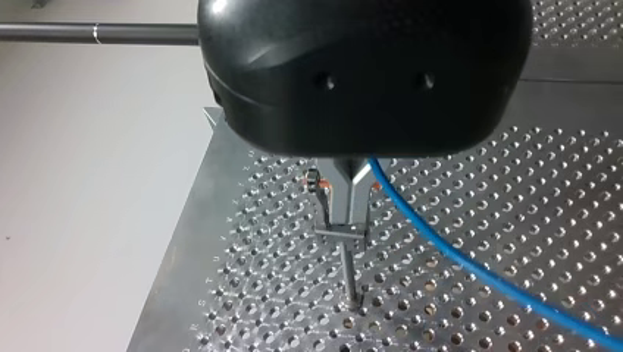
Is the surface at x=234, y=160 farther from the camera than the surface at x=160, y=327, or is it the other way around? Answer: surface at x=234, y=160
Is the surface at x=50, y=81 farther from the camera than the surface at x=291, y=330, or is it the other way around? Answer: surface at x=50, y=81
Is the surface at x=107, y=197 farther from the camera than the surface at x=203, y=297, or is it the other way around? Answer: surface at x=107, y=197
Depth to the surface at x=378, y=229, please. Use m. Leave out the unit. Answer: 0.387
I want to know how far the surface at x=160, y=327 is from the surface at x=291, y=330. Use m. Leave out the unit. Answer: 0.107
